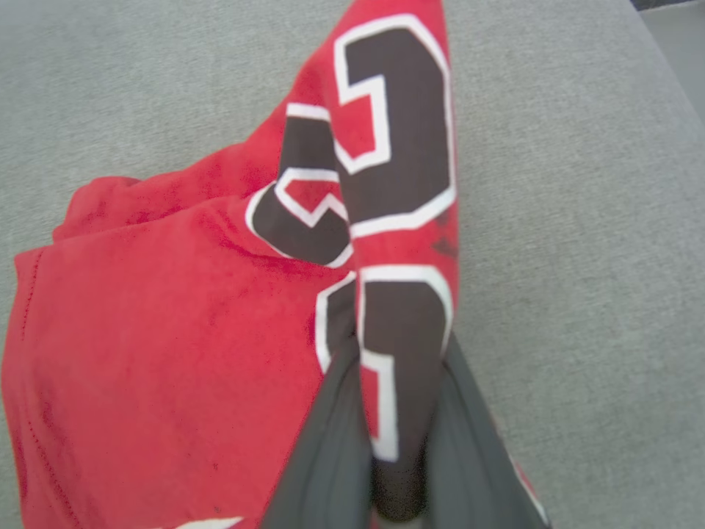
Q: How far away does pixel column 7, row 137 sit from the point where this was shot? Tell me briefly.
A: The camera sees pixel column 7, row 137 at a depth of 9.7in.
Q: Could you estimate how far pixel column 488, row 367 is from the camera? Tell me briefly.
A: Measured from the camera, pixel column 488, row 367 is 6.2in away.
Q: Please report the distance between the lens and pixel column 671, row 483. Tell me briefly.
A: Measured from the camera, pixel column 671, row 483 is 5.2in away.
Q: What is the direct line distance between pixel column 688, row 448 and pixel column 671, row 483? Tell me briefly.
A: Taking depth into account, pixel column 688, row 448 and pixel column 671, row 483 are 0.6in apart.
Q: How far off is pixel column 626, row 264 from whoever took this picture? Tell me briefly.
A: The z-distance from the camera to pixel column 626, row 264 is 6.2in.
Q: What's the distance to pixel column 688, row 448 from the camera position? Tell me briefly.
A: The estimated depth of pixel column 688, row 448 from the camera is 5.2in.
